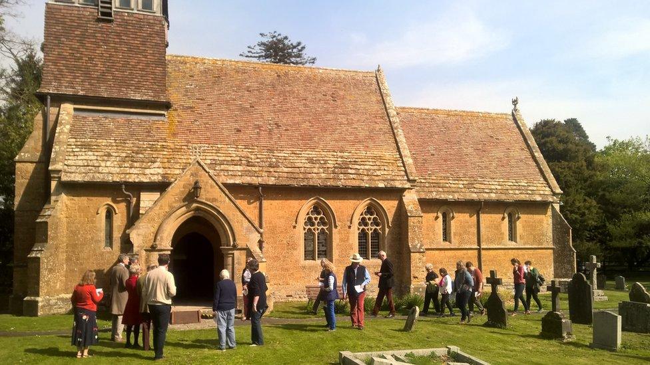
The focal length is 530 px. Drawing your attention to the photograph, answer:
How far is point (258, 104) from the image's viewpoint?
961 inches

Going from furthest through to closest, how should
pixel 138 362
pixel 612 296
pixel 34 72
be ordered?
pixel 34 72, pixel 612 296, pixel 138 362

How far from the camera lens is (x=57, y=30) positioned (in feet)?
72.8

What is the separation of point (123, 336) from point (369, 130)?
49.3ft

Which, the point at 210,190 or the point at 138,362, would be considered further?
the point at 210,190

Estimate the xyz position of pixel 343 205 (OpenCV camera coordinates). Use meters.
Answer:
(0.78, 0.97, 22.55)

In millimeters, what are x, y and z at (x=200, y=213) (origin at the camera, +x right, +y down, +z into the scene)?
(-4256, 1050, 18062)

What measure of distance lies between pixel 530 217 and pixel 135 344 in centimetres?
2081

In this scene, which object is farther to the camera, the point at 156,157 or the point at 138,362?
the point at 156,157

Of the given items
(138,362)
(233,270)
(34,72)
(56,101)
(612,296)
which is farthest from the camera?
(34,72)

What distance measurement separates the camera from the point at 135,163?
65.8ft

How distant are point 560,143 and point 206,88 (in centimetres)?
3750

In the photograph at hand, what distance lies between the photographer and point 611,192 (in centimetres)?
4234

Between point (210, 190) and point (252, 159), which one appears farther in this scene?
point (252, 159)

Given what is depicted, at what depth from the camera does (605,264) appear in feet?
144

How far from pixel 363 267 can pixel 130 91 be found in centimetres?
1321

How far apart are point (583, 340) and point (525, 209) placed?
13005mm

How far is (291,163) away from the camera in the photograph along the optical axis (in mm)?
22234

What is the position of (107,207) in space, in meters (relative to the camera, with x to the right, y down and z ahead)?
(-8.12, 0.95, 19.69)

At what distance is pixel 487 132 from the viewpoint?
2959 centimetres

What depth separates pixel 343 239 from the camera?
22547mm

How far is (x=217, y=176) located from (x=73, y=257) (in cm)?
591

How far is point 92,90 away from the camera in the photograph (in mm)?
21375
